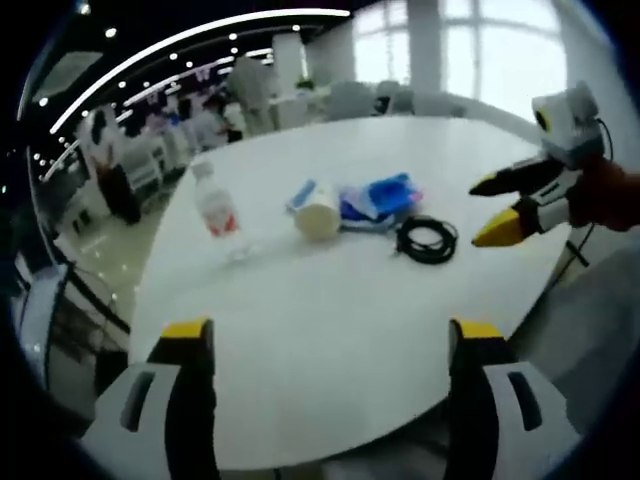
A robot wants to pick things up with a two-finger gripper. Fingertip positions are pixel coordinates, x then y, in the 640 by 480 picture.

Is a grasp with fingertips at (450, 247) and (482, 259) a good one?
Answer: No

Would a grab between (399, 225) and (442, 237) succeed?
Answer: No

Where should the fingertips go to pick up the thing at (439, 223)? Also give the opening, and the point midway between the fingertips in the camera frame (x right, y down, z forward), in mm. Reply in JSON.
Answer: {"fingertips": [[421, 240], [464, 256]], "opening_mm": 82, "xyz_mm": [193, 21, 319]}

